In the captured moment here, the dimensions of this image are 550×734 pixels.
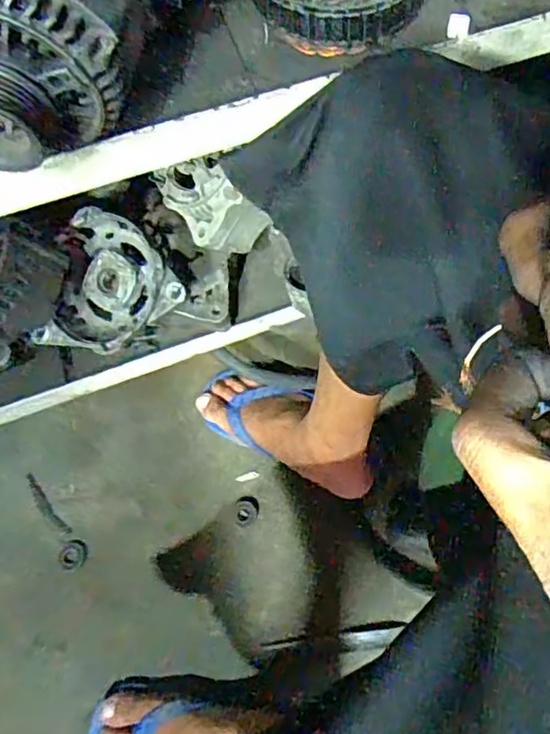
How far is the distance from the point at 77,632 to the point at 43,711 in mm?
79

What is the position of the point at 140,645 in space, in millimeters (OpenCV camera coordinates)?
(-149, 317, 754)

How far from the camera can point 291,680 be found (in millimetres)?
703

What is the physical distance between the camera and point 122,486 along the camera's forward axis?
2.681 feet

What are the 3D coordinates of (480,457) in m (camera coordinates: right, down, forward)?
(0.061, 0.026, 0.173)

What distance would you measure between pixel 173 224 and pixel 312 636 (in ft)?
1.617

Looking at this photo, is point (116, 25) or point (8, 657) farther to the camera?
point (8, 657)

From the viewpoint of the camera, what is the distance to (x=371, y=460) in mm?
726

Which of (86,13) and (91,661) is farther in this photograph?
(91,661)

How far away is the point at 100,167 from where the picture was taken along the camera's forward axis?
417 mm

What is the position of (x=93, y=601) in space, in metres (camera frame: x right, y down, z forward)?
(-0.211, 0.276, 0.784)

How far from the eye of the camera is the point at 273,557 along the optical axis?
75.5 cm

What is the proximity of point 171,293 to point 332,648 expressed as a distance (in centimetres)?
43.7

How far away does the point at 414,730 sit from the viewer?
0.874 ft

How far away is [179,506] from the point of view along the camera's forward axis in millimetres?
797

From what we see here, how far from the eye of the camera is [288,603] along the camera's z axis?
0.734 m

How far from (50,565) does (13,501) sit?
9.3cm

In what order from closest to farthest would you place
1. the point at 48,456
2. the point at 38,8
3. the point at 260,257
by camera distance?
the point at 38,8
the point at 260,257
the point at 48,456

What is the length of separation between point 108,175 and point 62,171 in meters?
0.030

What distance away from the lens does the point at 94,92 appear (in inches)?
13.65

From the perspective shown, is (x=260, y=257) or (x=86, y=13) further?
(x=260, y=257)

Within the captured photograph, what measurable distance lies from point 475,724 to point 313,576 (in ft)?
1.601

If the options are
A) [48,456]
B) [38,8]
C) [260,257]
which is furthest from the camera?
[48,456]
